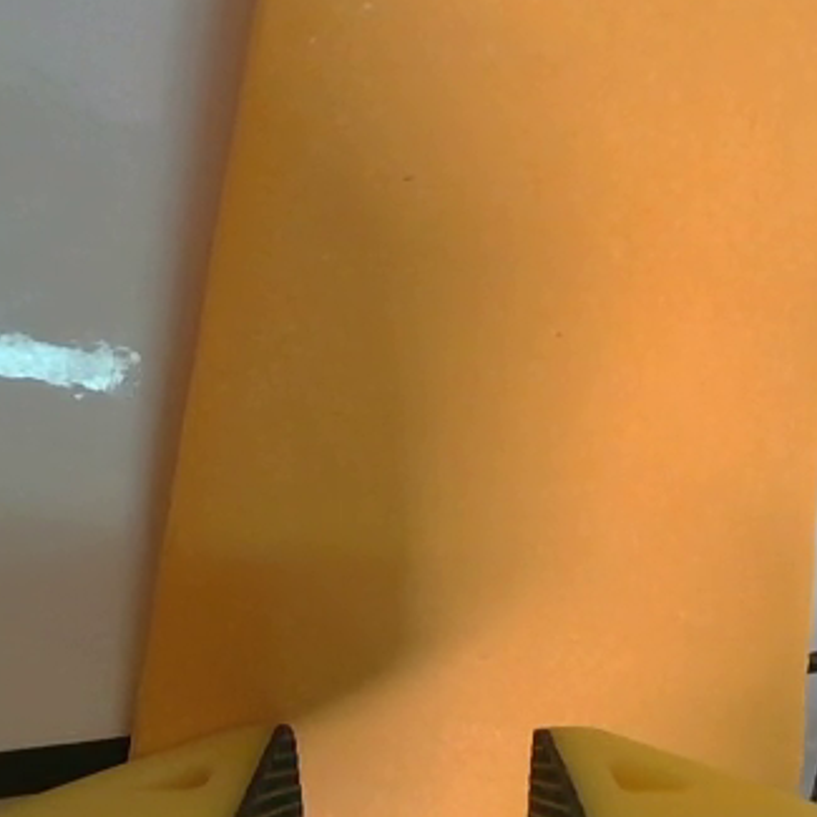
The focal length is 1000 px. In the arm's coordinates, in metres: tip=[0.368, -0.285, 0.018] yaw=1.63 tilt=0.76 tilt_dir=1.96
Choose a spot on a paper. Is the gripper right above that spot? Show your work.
Paper: at (554, 302)
Going straight down, the gripper lands at: (356, 734)
Gap right in the picture ~ 0.028 m
Gap up in the picture ~ 0.041 m
Picture right, in the arm's axes = (cos(yaw), sin(yaw)) = (cos(1.63), sin(1.63)) = (-0.059, 0.998)
Picture up, in the arm's axes = (-sin(yaw), cos(yaw)) = (-0.998, -0.059)
Move = gap right * picture right + gap up * picture up = 0.028 * (-0.059, 0.998) + 0.041 * (-0.998, -0.059) = (-0.043, 0.026) m
New position = tip + move = (0.368, -0.285) + (-0.043, 0.026) = (0.325, -0.259) m
Length of the move = sqrt((-0.043)**2 + 0.026**2) = 0.050 m
Lined up (within 0.02 m)? 0.050 >= 0.02, so no
